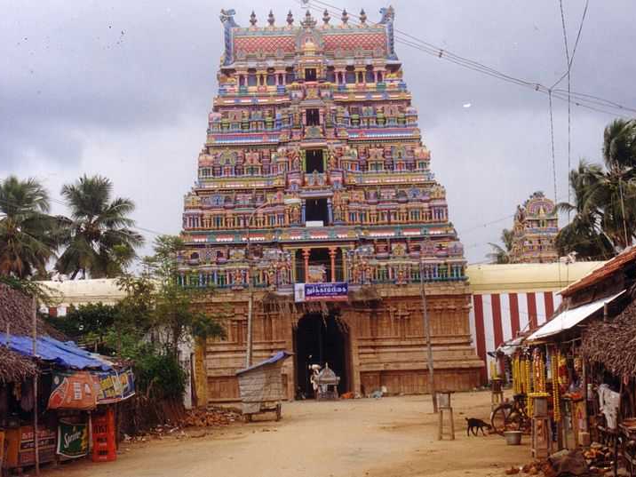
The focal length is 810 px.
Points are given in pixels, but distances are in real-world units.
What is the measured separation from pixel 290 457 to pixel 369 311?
2139 centimetres

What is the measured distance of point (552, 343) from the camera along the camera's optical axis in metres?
17.0

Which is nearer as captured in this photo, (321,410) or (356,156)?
(321,410)

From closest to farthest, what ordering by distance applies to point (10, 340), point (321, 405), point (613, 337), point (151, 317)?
1. point (613, 337)
2. point (10, 340)
3. point (151, 317)
4. point (321, 405)

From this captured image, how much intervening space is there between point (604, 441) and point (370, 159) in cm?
2929

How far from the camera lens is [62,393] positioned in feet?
52.8

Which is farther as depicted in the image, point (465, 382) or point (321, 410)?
point (465, 382)

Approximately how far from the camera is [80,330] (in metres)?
30.9

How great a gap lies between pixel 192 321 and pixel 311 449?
10.9m

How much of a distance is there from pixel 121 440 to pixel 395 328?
61.8ft

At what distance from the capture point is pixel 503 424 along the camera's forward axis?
848 inches

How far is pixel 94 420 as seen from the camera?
1781cm

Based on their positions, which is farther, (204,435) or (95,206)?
(95,206)

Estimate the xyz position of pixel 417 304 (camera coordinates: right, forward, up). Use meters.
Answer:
(4.61, 37.68, -3.06)

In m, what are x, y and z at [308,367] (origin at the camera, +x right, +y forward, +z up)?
(-0.48, 42.06, -6.69)

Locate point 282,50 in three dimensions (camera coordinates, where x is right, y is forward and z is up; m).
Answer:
(-1.98, 45.57, 10.60)

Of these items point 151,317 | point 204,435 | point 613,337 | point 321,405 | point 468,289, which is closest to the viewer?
point 613,337

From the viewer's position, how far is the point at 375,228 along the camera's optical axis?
39.4 meters

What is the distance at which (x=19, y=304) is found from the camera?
1861 cm

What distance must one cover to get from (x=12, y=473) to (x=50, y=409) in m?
1.51

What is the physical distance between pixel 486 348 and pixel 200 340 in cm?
1610

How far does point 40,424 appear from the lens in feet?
53.7

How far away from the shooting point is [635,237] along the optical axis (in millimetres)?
34533
